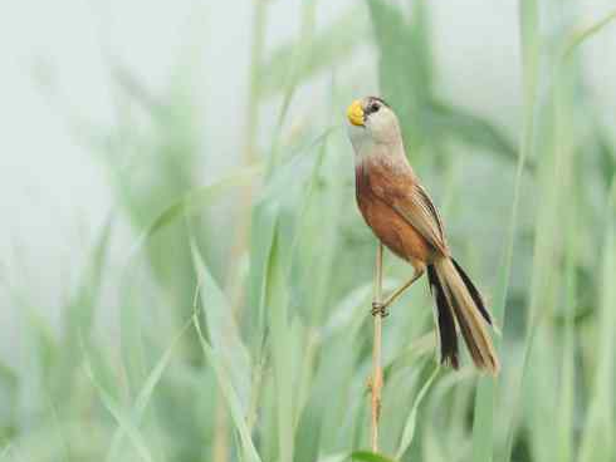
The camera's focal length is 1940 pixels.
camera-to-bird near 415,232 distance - 42.5 inches
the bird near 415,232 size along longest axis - 6.6 inches
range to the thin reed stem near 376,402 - 43.8 inches
